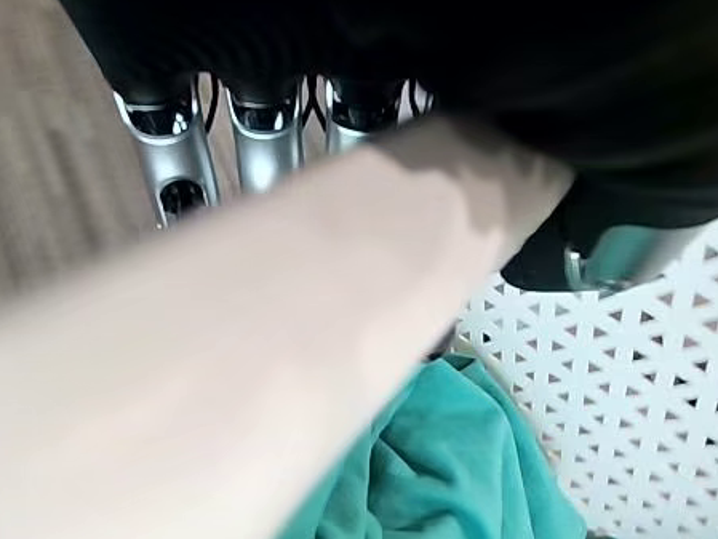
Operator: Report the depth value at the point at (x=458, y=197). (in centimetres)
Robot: 7.2 cm
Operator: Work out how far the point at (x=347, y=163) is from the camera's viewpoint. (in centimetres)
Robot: 6.8 cm
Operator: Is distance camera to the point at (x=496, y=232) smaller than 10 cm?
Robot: yes
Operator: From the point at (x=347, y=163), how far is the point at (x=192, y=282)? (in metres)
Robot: 0.026 m
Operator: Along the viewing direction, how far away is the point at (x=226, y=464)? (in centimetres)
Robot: 5.1 cm
